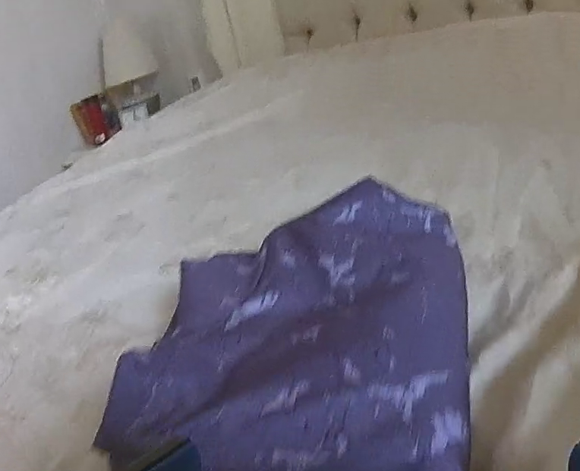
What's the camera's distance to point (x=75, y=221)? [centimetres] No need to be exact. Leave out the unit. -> 90
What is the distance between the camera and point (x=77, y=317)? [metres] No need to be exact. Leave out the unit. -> 0.57
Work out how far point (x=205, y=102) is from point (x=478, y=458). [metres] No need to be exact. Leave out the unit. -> 1.24
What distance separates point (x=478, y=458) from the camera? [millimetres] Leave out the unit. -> 254
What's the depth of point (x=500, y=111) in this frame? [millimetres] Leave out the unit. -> 792
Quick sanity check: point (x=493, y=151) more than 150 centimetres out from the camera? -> No.
